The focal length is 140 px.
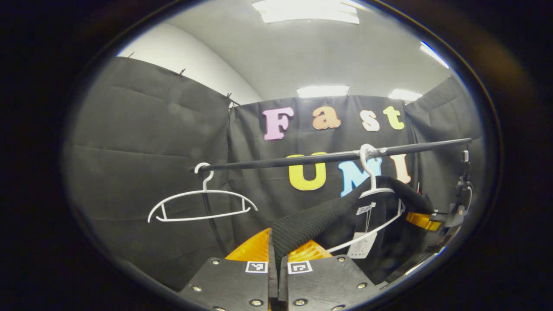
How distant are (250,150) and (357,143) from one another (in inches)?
37.10

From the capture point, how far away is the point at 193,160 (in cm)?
83.1

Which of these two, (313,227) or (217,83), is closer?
(313,227)

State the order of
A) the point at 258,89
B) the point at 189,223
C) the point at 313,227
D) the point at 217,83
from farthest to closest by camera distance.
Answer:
1. the point at 258,89
2. the point at 217,83
3. the point at 189,223
4. the point at 313,227

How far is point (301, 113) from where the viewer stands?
45.61 inches

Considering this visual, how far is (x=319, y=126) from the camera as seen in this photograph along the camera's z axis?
1105 millimetres

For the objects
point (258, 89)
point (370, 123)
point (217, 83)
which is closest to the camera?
point (370, 123)

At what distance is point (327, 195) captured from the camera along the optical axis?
3.172 feet

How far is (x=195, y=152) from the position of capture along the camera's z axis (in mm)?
863

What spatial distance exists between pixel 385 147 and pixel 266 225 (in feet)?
4.20

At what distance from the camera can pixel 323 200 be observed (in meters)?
0.97

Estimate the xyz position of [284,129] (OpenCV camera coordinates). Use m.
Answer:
(0.071, -0.261, 1.185)

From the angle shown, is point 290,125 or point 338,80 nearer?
point 290,125

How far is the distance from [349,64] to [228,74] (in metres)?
1.85

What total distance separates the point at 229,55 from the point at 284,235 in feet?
7.01

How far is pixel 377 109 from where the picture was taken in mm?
984

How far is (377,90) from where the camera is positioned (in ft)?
6.81

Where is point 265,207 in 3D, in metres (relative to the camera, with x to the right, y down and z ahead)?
(-0.086, 0.487, 1.058)

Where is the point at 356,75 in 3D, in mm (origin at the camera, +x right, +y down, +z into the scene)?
(1447, -1642, 1755)

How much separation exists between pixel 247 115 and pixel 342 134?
90.8 cm

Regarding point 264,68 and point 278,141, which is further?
point 264,68

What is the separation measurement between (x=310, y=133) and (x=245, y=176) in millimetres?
696

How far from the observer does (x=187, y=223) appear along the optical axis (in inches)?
25.99
